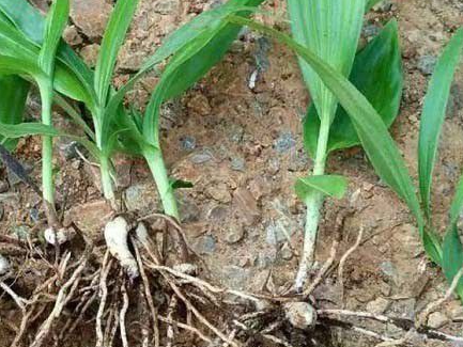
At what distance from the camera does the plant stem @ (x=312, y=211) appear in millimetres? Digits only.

578

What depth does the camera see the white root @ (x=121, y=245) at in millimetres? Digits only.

570

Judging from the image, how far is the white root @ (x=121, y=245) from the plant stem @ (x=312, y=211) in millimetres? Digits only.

80

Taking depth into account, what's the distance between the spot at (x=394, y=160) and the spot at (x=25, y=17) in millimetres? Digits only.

168

